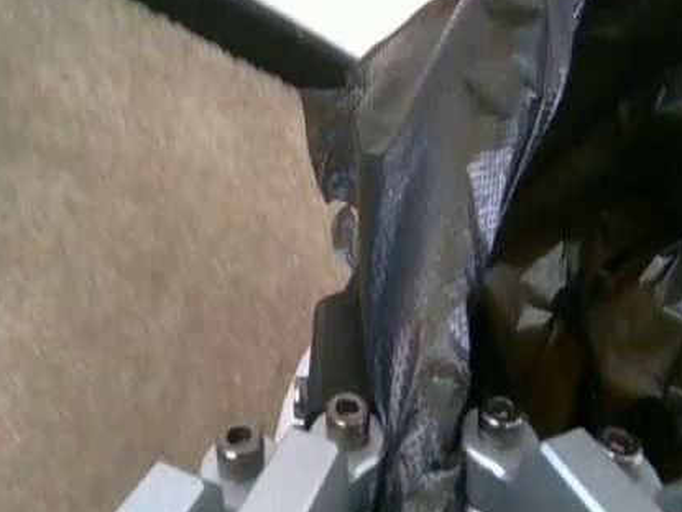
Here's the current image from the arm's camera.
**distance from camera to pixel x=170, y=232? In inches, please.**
16.6 inches.

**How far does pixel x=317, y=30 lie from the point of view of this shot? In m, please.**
0.489 metres.

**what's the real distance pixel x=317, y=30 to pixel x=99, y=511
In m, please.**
0.343 metres.

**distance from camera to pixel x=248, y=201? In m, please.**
0.467 metres.

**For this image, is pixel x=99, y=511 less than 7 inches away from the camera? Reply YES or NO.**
NO.

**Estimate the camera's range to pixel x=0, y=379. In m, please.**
0.331 metres.

